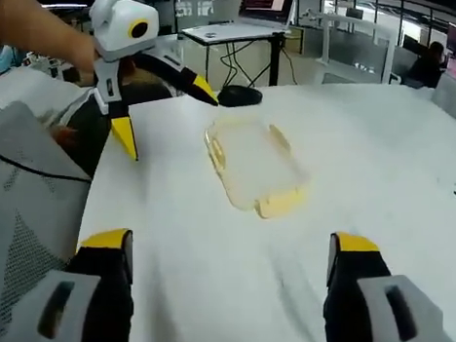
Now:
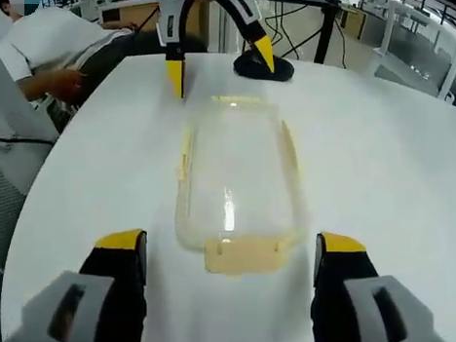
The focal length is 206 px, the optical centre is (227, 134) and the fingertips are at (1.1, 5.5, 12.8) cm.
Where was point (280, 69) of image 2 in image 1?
[249, 96]
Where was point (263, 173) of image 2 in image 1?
[268, 158]
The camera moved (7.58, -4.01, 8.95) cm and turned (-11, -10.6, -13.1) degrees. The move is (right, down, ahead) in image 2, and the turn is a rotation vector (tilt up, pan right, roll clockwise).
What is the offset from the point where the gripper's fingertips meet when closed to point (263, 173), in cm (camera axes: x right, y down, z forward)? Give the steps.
Same point in image 1: (268, 158)
Lens distortion: small
With the camera's turn undone = (268, 158) rotated by (11, 10.6, 13.1) degrees = (306, 132)
Disparity in x = 306 − 263 = 43 px
Pixels from centre = 306 − 227 = 79 px
Depth = (focal length × move right − pixels from centre × move ahead) ÷ disparity = (206 × 7.58 − 79 × 8.95) ÷ 43 = (1561.48 − 707.05) ÷ 43 = 854.43 ÷ 43 = 19.9 cm
Right of the camera = (x − centre x) × depth ÷ focal length = (263 − 227) × 19.9 ÷ 206 = 3.5 cm
Down from the camera = (y − centre y) × depth ÷ focal length = (173 − 134) × 19.9 ÷ 206 = 3.8 cm
Offset = (right, down, depth) − fingertips = (3.5, 3.8, 19.9) − (1.1, 5.5, 12.8) = (2.4, -1.7, 7.1) cm
Between the fingers? no
